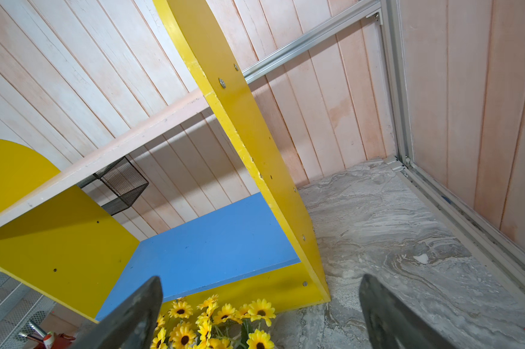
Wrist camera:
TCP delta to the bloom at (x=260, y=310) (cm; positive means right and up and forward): [-0.4, -20.5, 11.2]
